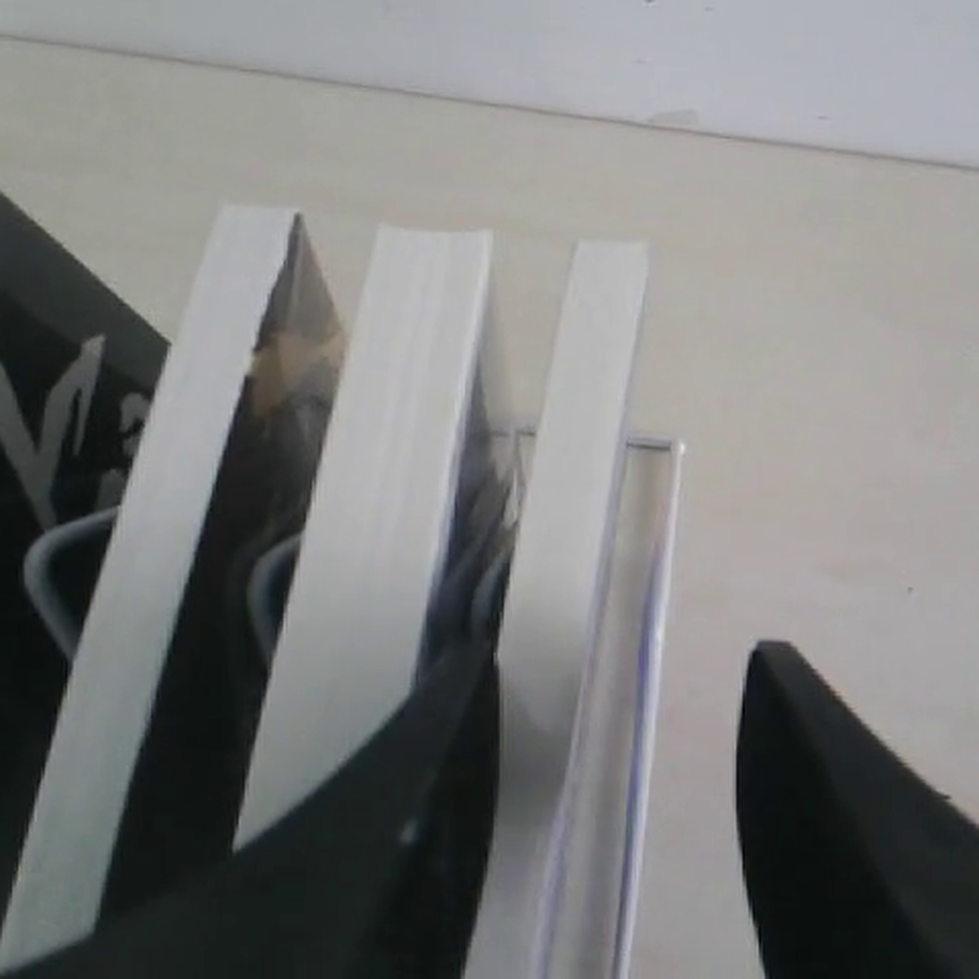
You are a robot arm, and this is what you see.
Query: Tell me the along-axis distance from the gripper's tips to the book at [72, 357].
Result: 8.0 centimetres
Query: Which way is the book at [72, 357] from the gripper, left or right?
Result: left
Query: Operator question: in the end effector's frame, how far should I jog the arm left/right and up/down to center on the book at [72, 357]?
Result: left: 10.1 centimetres, then up: 2.2 centimetres
